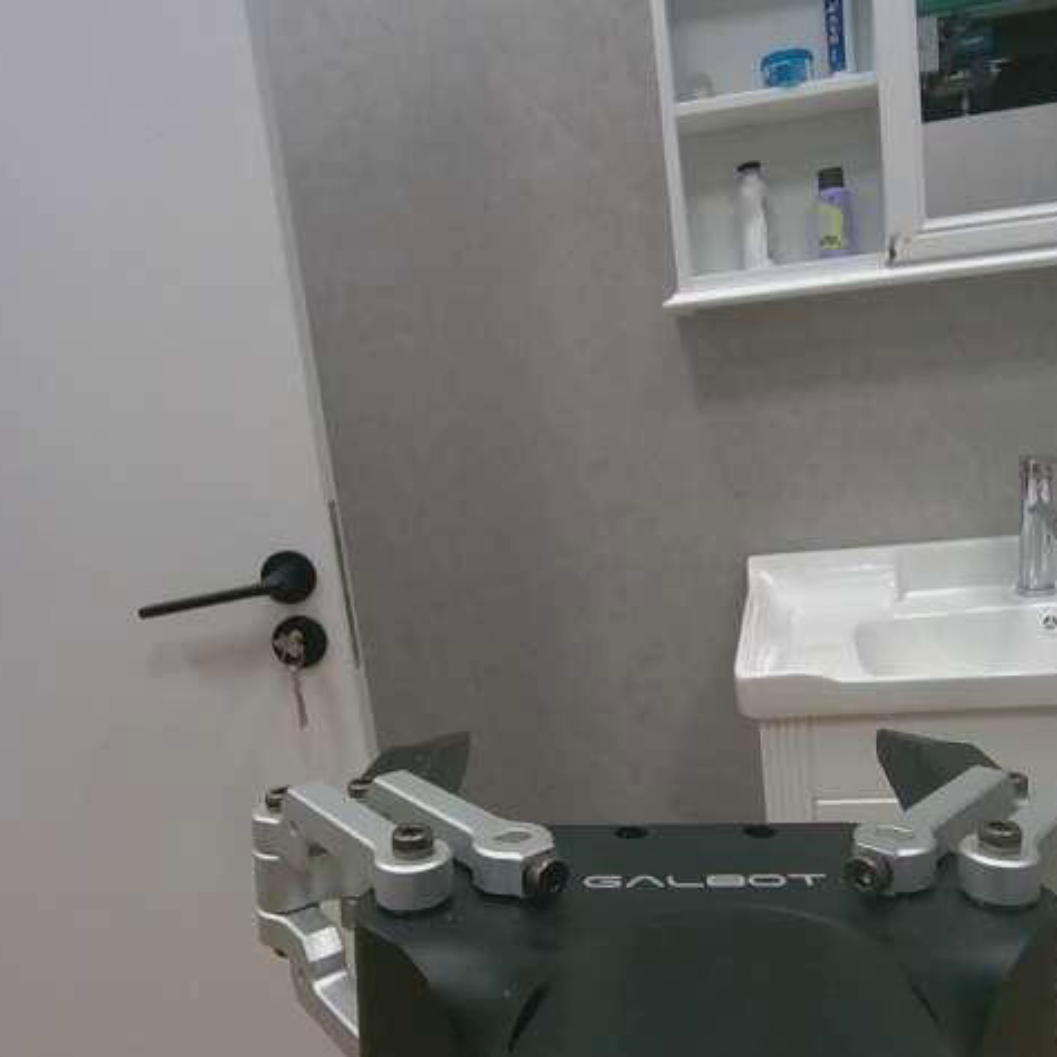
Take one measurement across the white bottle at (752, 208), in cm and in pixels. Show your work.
Real span ≈ 14.0 cm
Edges: (748, 164), (758, 266)
Span in pixels = √((758 - 748)² + (266 - 164)²) = 102 px
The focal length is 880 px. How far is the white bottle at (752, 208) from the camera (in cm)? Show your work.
Depth = focal length · real span / span in pixels = 880 · 14.0 / 102 = 120.8 cm
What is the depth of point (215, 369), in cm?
84.7
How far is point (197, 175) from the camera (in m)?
0.80
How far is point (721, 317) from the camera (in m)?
1.26
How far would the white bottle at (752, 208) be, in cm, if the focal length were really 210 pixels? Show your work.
Depth = focal length · real span / span in pixels = 210 · 14.0 / 102 = 28.8 cm
